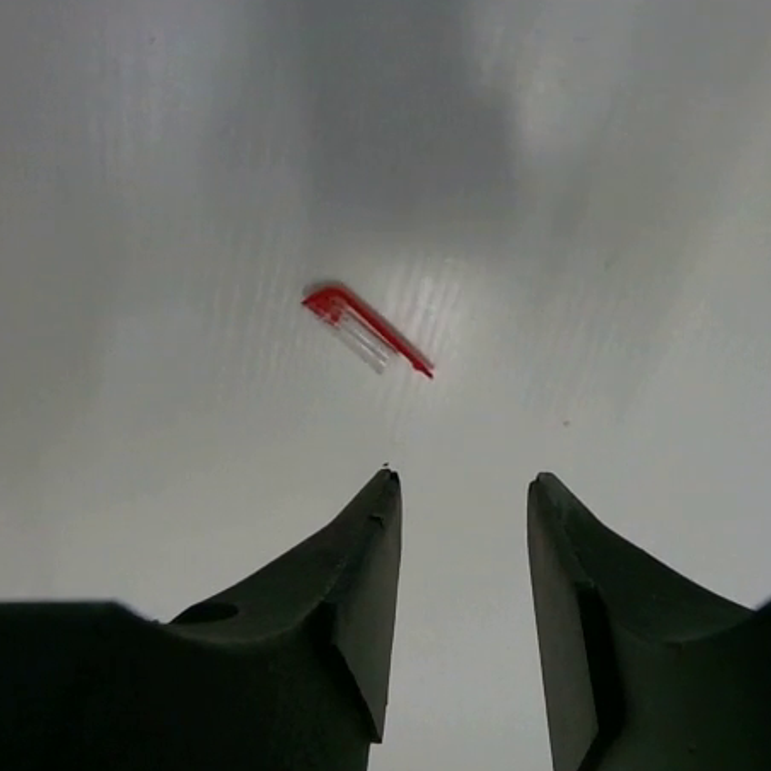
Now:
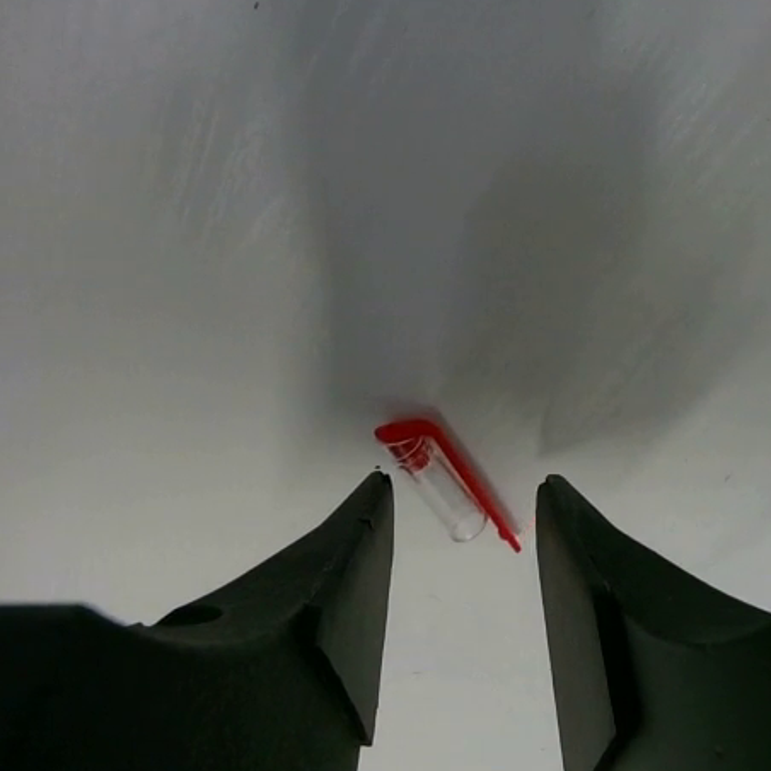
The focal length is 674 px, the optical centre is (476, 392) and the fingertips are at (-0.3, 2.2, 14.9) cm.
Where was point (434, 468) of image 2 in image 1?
[349, 320]
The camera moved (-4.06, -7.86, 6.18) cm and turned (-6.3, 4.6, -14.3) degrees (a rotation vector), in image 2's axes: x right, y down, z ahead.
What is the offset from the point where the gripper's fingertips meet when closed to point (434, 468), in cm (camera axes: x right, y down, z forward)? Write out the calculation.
In image 1: (349, 320)
Lens distortion: small
With the camera's turn undone = (349, 320) rotated by (6.3, -4.6, 14.3) degrees = (321, 205)
Shift in y = 205 − 468 = -263 px
Pixels from centre = 205 − 392 = -187 px
Depth = (focal length × move down − pixels from centre × move ahead) / shift = (674 × (-7.86) − (-187) × 6.18) / (-263) = (-5297.64 − (-1155.66)) / (-263) = -4141.98 / (-263) = 15.7 cm
Right of the camera = (x − centre x) × depth / focal length = (434 − 476) × 15.7 / 674 = -1.0 cm
Down from the camera = (y − centre y) × depth / focal length = (468 − 392) × 15.7 / 674 = 1.8 cm
Offset = (right, down, depth) − fingertips = (-1.0, 1.8, 15.7) − (-0.3, 2.2, 14.9) = (-0.7, -0.4, 0.8) cm
Between the fingers? maybe
